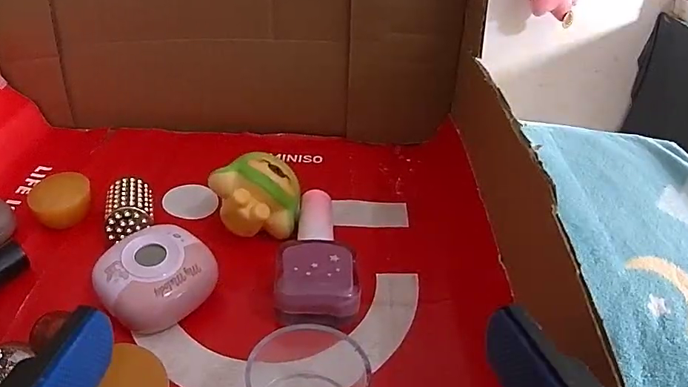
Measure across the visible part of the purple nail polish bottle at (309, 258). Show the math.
Actual span ≈ 3.2 cm
Edges: (277, 258), (355, 258)
Span in pixels = 355 - 277 = 78 px
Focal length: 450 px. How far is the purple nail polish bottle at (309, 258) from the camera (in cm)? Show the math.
Depth = focal length * actual span / span in pixels = 450 * 3.2 / 78 = 18.5 cm
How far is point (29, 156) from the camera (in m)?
0.290
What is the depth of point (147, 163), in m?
0.280
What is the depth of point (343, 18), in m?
0.258
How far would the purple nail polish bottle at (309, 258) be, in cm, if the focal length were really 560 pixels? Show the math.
Depth = focal length * actual span / span in pixels = 560 * 3.2 / 78 = 23.0 cm
